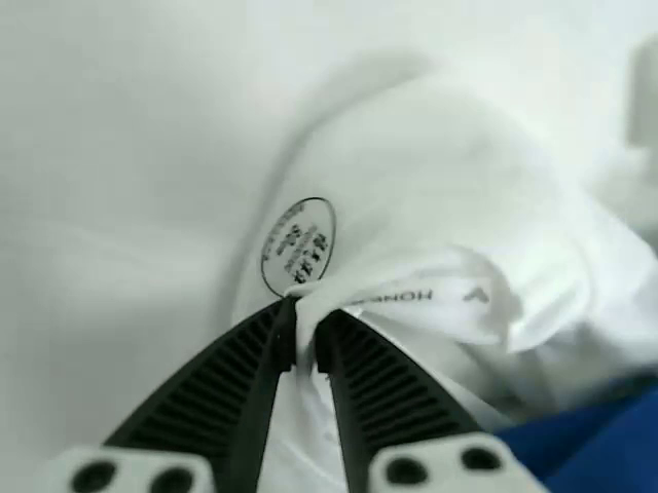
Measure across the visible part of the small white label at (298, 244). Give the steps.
Actual size ≈ 2.9 cm
Edges: (285, 290), (312, 197)
Size in pixels = sqrt((312 - 285)^2 + (290 - 197)^2) = 97 px
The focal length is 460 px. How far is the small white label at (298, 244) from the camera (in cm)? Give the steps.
Distance from the camera = focal length * actual size / size in pixels = 460 * 2.9 / 97 = 13.8 cm
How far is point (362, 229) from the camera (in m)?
0.136
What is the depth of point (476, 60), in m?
0.132
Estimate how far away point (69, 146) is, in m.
0.143
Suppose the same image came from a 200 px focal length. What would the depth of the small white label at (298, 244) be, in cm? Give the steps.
Distance from the camera = focal length * actual size / size in pixels = 200 * 2.9 / 97 = 6.0 cm
